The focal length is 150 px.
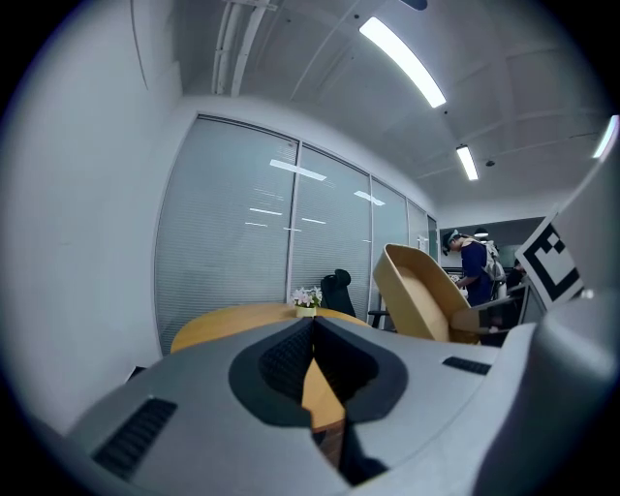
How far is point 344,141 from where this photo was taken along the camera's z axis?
1.654 m

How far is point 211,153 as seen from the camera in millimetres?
947

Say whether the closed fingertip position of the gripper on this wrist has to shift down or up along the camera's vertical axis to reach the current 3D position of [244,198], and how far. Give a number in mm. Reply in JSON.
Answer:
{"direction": "up", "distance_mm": 468}

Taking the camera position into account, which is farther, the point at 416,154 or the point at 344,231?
the point at 416,154

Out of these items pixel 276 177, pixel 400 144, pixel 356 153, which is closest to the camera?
pixel 276 177

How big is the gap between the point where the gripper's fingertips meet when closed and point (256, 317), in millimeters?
847

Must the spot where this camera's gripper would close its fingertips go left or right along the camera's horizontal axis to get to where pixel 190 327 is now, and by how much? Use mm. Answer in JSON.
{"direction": "left", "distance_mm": 580}

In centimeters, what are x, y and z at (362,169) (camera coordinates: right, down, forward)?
(67.9, -106.8, 174.9)

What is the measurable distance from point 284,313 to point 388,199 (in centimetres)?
214.6

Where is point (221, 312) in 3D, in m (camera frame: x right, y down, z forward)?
(-0.565, 0.397, 0.791)

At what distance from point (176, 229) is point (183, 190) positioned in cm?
30.1

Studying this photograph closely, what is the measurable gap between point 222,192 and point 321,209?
90.3 centimetres

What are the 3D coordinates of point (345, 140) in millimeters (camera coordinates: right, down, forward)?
(448, -1443, 1664)

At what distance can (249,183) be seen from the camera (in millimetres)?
1108

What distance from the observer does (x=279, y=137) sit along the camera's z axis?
1.233 m

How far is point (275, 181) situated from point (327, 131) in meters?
1.063

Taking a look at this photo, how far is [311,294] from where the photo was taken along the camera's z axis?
0.895 metres

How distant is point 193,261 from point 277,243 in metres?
0.671

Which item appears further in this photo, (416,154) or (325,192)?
(416,154)

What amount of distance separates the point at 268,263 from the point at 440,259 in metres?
4.546

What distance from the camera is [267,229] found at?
1.178m

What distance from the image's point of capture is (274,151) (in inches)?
47.75

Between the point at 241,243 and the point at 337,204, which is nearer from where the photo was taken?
the point at 241,243

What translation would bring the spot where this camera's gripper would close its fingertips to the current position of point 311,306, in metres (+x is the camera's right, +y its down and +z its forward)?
(-0.009, 0.296, 0.745)

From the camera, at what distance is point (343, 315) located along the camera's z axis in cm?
94.9

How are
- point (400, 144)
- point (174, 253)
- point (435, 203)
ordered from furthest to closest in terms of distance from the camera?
point (435, 203)
point (400, 144)
point (174, 253)

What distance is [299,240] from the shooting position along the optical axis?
1.307 m
